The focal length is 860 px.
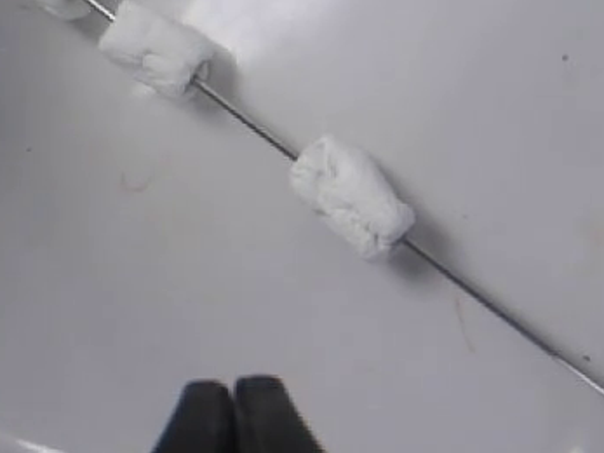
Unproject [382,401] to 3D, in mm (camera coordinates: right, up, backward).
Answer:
(18, -40, -201)

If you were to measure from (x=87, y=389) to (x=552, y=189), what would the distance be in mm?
130

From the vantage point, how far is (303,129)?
0.675 feet

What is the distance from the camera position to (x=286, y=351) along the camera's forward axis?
209 millimetres

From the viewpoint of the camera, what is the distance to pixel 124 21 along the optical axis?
0.718 feet

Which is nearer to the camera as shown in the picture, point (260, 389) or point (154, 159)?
point (260, 389)

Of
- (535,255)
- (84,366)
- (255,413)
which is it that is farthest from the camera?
(84,366)

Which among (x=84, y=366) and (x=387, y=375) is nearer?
(x=387, y=375)

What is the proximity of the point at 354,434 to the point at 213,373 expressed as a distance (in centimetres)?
3.8

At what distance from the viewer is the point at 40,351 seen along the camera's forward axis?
23.6cm

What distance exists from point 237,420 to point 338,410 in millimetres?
106

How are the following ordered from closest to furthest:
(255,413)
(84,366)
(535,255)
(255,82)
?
(255,413) < (535,255) < (255,82) < (84,366)

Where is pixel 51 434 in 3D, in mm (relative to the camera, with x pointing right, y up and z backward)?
(-70, -58, -235)

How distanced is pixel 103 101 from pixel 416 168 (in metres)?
0.09

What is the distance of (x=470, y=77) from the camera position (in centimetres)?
19.1

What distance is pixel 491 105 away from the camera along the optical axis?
0.19m

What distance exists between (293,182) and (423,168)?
31 mm

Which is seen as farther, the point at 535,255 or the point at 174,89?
the point at 174,89

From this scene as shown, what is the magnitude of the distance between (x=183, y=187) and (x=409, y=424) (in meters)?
0.08

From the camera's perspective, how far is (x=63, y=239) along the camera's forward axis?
232 millimetres

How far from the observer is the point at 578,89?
0.603ft

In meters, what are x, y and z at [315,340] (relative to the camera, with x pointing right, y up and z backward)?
(0.003, -0.027, -0.206)

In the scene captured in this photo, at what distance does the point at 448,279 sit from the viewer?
195 mm
